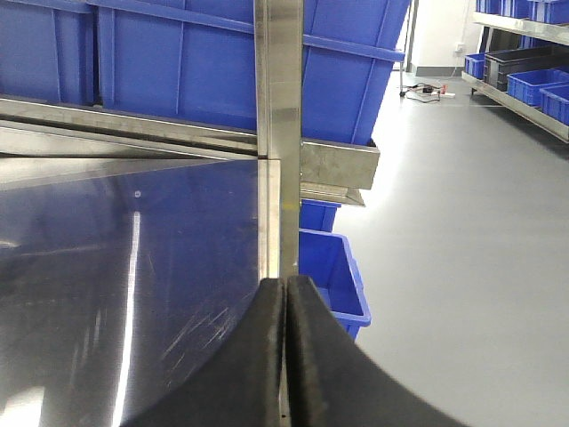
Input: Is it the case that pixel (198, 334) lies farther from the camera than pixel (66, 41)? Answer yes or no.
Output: no
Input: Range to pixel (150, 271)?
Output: 0.383 meters
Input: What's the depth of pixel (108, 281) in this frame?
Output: 0.368 meters
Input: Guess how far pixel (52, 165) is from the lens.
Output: 0.616 meters
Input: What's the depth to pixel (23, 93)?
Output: 0.698 meters
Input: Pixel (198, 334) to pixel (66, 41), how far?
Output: 0.548 meters
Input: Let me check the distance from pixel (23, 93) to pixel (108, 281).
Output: 0.483 meters
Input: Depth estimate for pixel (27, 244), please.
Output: 0.417 meters
